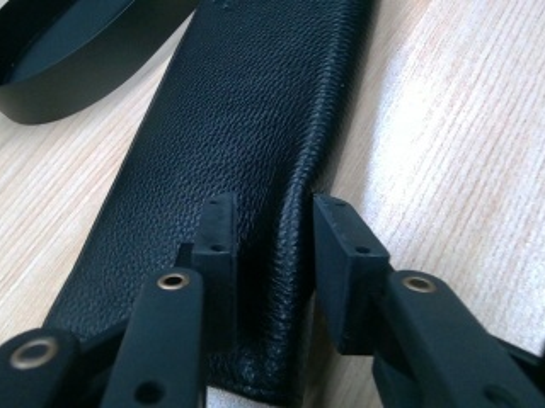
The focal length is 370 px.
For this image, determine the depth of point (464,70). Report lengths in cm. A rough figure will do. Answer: The depth is 14cm.
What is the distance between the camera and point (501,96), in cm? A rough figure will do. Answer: Somewhere near 13cm.
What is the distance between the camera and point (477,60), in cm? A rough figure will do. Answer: Estimated at 14cm.
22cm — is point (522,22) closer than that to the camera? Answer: Yes
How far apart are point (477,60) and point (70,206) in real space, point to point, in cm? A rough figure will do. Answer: Estimated: 18cm.
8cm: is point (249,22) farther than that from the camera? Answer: Yes
